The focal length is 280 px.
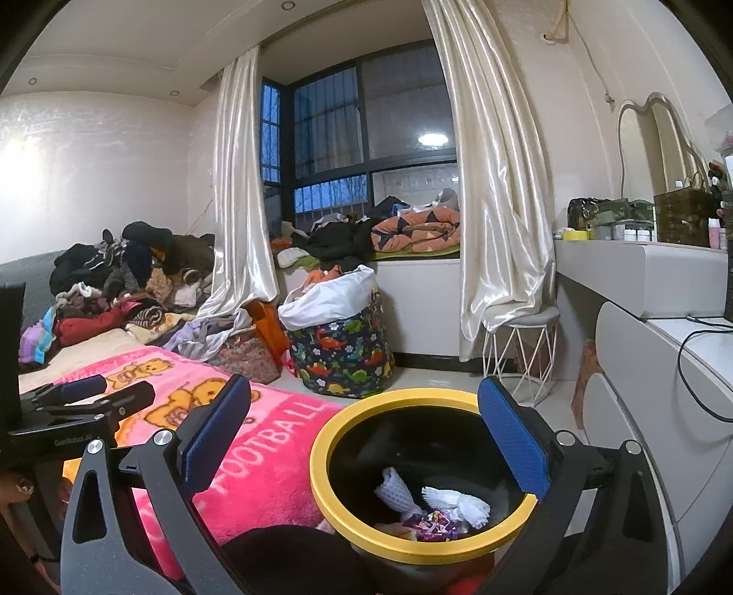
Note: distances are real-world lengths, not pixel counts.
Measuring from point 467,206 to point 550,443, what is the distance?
4.116 ft

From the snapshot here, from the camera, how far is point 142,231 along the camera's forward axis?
1.435m

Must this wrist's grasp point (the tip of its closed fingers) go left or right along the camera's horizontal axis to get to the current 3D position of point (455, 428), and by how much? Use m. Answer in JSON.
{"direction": "right", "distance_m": 0.133}

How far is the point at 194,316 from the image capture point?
1.620m

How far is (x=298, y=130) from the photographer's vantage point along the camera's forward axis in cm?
251.0

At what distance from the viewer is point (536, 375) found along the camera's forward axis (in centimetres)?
111.7

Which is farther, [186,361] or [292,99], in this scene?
[292,99]

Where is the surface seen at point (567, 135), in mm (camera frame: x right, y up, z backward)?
(1044, 849, -970)

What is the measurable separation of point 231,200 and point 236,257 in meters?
0.406

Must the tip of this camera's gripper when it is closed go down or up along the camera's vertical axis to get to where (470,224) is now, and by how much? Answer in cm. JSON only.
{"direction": "up", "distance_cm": 38.2}

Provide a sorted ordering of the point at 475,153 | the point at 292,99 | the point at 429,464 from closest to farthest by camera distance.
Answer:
the point at 429,464, the point at 475,153, the point at 292,99

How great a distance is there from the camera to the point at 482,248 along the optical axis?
1.228 meters

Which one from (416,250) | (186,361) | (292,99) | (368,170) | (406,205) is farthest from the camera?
(292,99)

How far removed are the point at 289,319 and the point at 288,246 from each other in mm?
979

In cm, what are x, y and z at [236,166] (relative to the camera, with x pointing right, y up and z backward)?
(-90.6, 94.5, -167.4)

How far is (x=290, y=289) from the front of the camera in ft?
6.366

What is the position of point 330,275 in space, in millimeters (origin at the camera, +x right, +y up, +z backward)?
(-167, 124, -1386)

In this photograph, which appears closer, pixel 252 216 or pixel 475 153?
pixel 475 153

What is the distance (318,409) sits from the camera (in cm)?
43.6

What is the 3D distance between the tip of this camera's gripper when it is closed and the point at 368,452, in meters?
0.302

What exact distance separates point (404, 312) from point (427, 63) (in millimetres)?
2158

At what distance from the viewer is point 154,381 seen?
50.6 centimetres

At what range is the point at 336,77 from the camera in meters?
2.146

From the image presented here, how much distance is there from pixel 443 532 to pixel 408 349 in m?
1.334

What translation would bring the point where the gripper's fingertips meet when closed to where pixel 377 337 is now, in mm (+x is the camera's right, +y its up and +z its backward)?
(62, -145, -1232)

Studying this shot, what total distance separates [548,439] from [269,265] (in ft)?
6.172

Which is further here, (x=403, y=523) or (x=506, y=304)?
(x=506, y=304)
